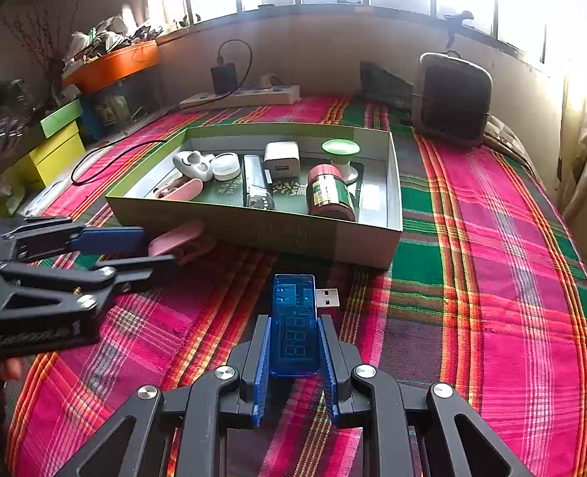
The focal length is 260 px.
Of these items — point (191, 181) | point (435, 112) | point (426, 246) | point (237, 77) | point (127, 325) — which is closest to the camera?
point (127, 325)

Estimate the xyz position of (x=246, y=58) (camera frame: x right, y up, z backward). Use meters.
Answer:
(-0.107, 0.418, -0.477)

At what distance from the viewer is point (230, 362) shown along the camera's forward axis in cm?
8.3

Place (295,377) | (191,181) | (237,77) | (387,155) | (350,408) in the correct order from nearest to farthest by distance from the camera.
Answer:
(350,408) → (295,377) → (191,181) → (387,155) → (237,77)

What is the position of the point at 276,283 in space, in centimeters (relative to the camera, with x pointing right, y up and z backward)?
(-0.9, -2.3, -13.0)

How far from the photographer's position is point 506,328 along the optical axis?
116mm

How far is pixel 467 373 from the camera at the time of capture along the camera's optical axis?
0.335 feet

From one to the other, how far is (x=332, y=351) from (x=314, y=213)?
0.092 meters

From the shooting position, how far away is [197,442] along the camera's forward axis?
4.5cm

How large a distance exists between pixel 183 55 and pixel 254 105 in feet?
0.989

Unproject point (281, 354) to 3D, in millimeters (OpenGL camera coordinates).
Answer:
(-5, -52, -107)

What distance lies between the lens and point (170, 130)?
0.402 metres

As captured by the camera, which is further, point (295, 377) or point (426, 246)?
point (426, 246)

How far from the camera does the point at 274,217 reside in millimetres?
150

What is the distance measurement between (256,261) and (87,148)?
615 millimetres

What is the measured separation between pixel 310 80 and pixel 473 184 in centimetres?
41.5

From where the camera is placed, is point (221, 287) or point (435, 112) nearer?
point (221, 287)

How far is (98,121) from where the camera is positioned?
0.476m

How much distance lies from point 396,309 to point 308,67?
1.729 ft

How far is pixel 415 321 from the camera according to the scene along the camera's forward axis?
0.130 metres

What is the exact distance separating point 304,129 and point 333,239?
15.3 cm

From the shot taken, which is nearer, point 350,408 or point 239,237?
point 350,408

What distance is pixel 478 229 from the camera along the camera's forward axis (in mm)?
181
